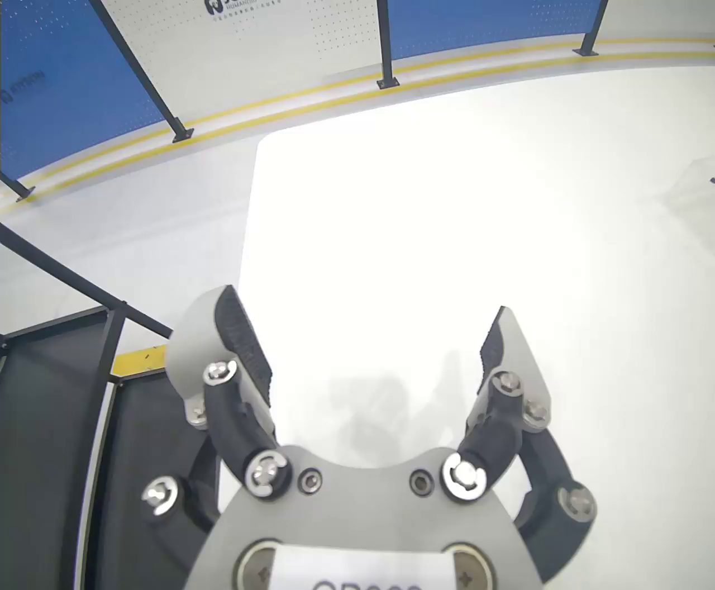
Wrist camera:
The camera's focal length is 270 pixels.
- How far into the scene is the spot at (461, 311), counting from the camera?
- Approx. 19.9 cm
- Judging by depth only, is the spot at (118, 186) nearer to the viewer than the spot at (496, 105)? Yes or no?
- No
- Using depth, how far is the spot at (461, 311) from the spot at (496, 105)?
- Approx. 31.9 cm
